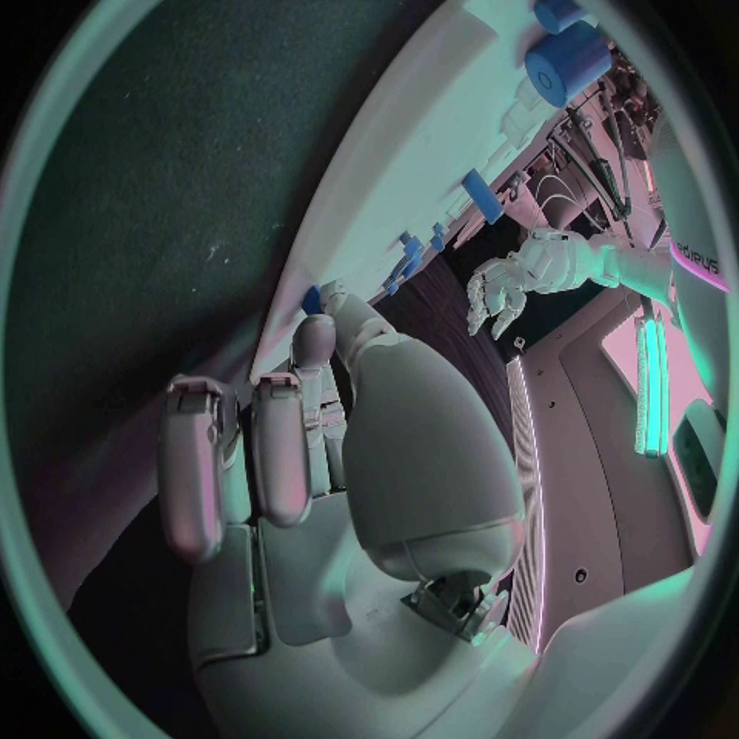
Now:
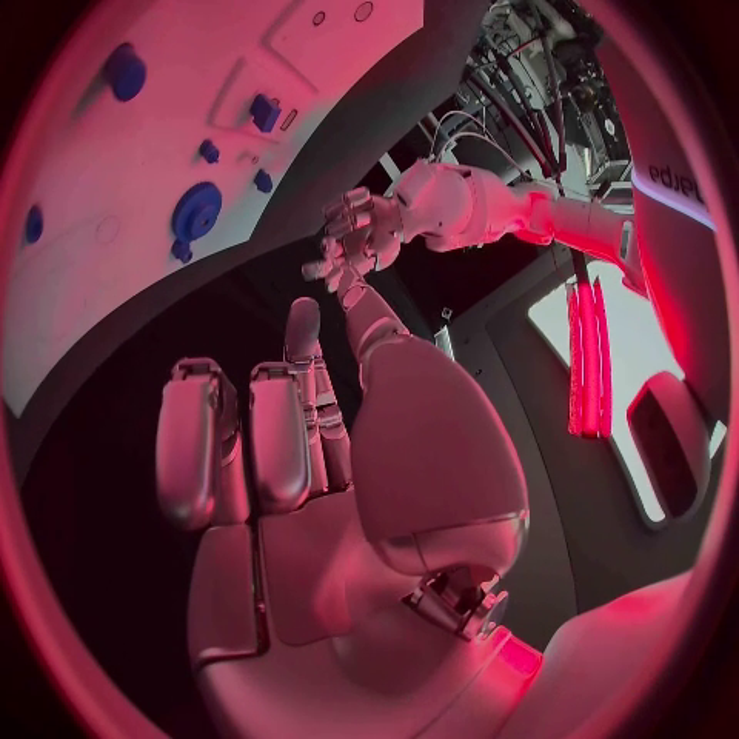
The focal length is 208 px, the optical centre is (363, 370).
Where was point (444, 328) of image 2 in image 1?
[516, 358]
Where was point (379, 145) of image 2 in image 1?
hidden
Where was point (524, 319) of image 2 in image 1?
[597, 349]
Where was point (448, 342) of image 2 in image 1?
[521, 372]
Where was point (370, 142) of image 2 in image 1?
hidden
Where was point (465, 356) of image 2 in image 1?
[538, 386]
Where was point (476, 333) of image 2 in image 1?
[549, 364]
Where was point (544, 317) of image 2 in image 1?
[615, 348]
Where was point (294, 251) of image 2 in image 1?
hidden
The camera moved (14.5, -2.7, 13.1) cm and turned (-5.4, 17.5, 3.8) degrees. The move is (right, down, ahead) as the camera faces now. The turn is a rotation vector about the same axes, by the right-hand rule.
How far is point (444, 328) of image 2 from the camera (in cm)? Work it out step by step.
Match in image 1: (516, 358)
Lens distortion: too large to triangulate
Depth ≈ 296.0 cm
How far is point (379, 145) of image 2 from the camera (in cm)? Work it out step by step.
Match in image 1: hidden, so can't triangulate
Depth ≈ 41.1 cm
